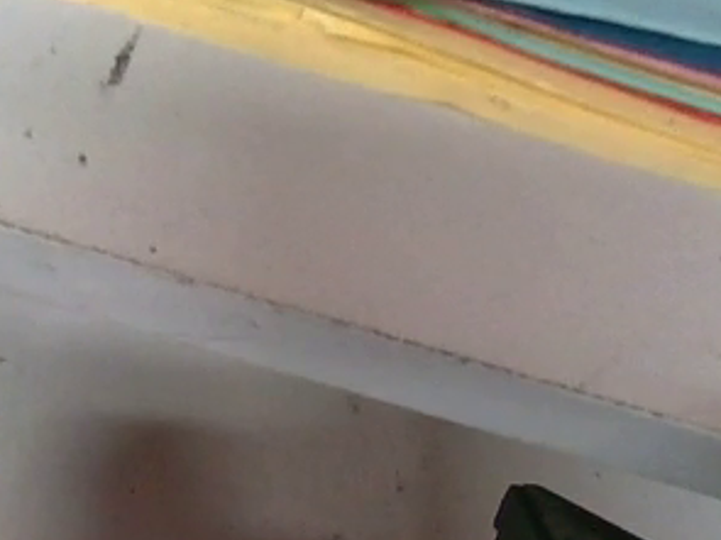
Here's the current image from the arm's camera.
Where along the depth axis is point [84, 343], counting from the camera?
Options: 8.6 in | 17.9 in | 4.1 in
8.6 in
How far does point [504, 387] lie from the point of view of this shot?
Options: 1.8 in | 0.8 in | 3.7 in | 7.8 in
3.7 in
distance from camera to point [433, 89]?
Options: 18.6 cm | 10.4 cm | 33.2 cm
10.4 cm
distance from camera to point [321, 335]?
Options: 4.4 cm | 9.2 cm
9.2 cm
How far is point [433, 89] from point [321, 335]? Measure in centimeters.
2.9 cm
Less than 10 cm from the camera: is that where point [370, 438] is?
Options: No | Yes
No
